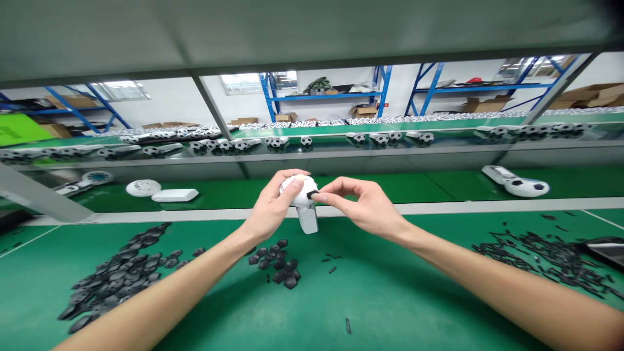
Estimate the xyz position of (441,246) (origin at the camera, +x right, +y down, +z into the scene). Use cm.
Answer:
(13.8, 10.8, 16.8)

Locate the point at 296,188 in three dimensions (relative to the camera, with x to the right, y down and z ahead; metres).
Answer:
(-0.027, 0.028, 0.201)

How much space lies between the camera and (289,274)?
0.795ft

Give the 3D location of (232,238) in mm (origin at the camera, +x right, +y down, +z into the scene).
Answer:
(-106, 109, 190)

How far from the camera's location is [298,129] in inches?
94.58

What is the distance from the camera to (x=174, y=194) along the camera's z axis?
426mm

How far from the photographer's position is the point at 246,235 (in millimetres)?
189

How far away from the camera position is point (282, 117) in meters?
2.482

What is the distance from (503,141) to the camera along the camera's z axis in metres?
0.902

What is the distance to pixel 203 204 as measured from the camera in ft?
1.473

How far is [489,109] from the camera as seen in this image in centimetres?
276.3

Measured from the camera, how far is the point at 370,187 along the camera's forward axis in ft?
0.658
